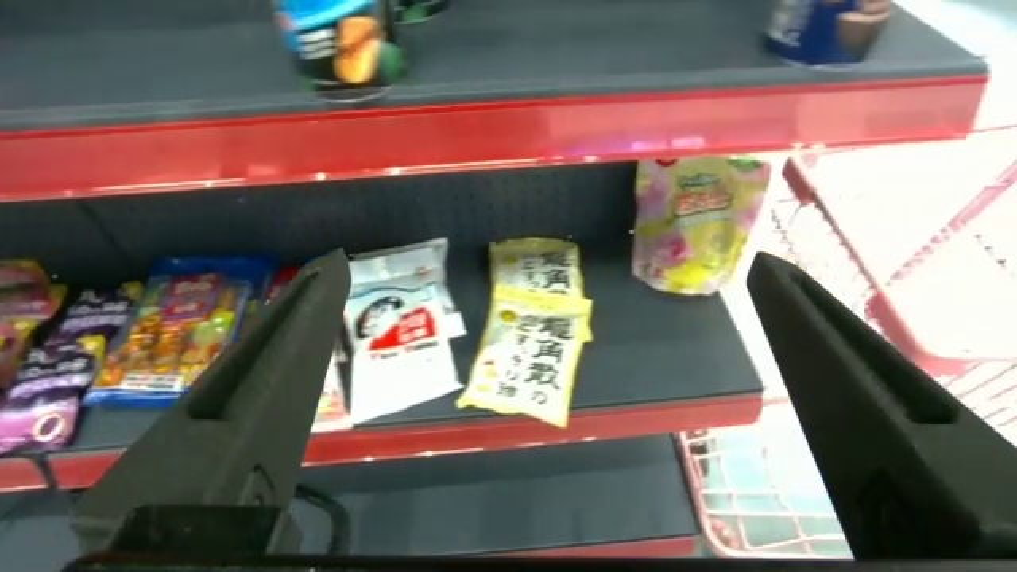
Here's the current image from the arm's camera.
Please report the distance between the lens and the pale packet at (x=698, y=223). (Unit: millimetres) 707 mm.
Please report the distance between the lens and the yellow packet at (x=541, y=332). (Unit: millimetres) 693 mm.
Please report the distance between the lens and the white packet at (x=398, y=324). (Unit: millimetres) 681 mm.
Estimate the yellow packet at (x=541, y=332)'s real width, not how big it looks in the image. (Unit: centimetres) 12.2 cm.
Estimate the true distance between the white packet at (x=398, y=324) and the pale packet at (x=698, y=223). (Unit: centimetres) 42.1 cm.
